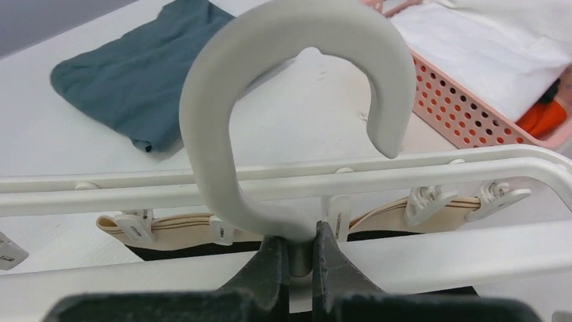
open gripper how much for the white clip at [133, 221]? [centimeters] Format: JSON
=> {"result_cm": 1.7}
